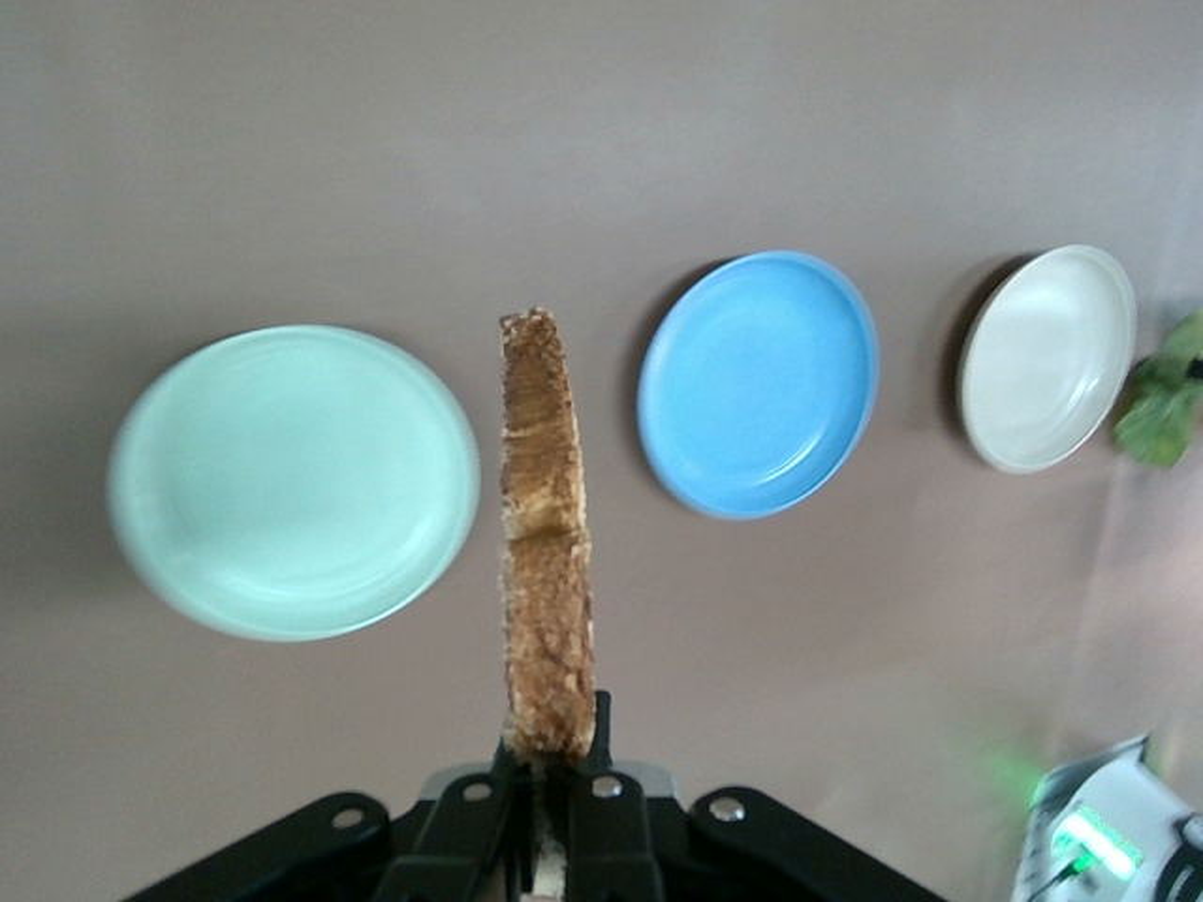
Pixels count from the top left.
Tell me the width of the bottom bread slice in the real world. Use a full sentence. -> The bottom bread slice is roughly 1.4 cm across.
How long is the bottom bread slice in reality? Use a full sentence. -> Judging from the image, the bottom bread slice is about 3.8 cm long.
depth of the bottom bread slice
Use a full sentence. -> The depth of the bottom bread slice is 12.7 cm.
